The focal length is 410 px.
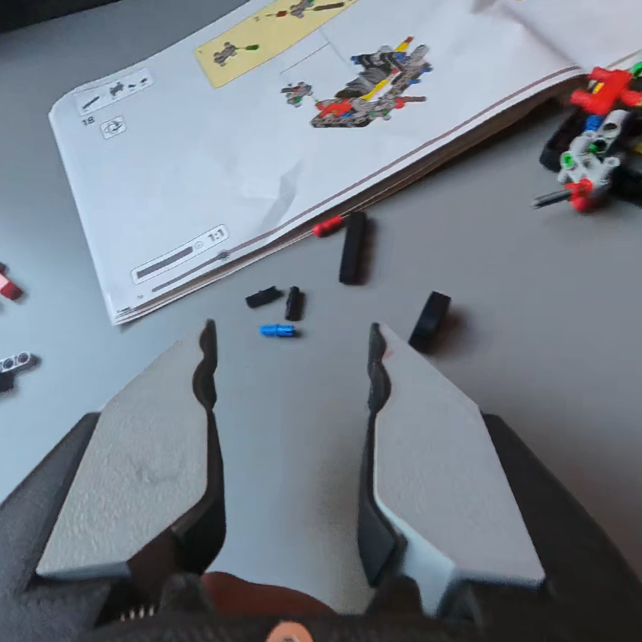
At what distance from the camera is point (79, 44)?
1.053ft

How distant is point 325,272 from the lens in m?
0.20

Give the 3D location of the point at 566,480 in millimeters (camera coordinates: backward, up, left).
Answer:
(-150, -59, -88)

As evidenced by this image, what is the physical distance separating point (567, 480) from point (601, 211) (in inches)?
4.84

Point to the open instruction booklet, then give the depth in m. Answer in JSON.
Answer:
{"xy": [228, 169], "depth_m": 0.238}

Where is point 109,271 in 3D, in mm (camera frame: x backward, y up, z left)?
(-215, 24, 113)

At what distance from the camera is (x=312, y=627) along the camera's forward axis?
0.05 m

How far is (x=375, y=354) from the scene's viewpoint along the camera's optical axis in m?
0.12

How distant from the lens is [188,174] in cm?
24.1

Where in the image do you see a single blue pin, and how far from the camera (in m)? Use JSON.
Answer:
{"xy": [277, 330], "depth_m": 0.185}

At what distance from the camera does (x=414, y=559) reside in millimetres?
63

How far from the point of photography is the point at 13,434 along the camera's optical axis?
0.591 ft

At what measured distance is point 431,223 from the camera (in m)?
0.21
